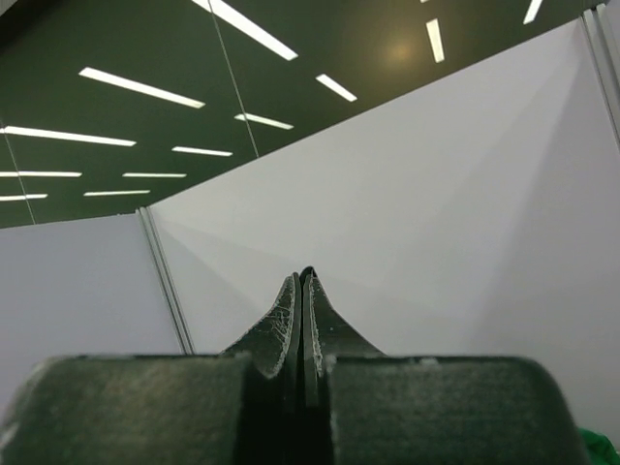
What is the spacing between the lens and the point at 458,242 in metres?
0.838

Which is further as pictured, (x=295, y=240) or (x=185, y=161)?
(x=185, y=161)

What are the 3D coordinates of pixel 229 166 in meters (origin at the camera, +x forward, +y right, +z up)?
(1.098, -0.229, 0.195)

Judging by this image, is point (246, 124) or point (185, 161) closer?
point (246, 124)

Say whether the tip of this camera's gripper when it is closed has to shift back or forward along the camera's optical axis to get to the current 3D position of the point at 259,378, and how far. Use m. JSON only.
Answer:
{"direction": "back", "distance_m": 0.108}

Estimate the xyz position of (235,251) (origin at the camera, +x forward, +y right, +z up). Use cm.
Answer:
(107.8, -20.5, -5.1)

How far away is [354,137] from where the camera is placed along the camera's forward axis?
89.4cm

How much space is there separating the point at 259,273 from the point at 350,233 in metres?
0.292

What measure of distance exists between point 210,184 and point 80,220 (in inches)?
13.83

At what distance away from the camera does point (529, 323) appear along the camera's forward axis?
2.643ft

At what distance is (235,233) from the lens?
3.509ft

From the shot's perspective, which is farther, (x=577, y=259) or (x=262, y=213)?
(x=262, y=213)

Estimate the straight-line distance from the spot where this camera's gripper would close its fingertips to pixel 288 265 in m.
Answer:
0.872

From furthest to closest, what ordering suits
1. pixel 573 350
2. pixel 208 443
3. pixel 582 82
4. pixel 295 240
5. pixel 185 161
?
pixel 185 161
pixel 295 240
pixel 573 350
pixel 582 82
pixel 208 443

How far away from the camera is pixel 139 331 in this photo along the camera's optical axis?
42.15 inches

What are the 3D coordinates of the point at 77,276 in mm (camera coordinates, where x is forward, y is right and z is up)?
(951, -585, -109)

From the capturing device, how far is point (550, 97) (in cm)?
72.9

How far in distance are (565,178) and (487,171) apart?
0.464ft

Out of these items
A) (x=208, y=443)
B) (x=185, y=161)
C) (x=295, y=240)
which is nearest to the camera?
(x=208, y=443)

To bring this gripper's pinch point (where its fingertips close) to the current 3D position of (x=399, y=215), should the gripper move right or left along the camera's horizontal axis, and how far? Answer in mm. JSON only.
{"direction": "right", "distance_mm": 214}

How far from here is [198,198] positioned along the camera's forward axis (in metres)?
1.103

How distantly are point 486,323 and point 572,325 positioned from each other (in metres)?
0.161

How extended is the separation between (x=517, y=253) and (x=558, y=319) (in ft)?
0.522

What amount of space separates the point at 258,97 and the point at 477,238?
0.640 meters

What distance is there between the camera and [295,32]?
891mm

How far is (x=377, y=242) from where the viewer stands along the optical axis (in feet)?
2.989

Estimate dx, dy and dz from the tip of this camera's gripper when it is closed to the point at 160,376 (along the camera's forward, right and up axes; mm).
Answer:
(-116, -11, 8)
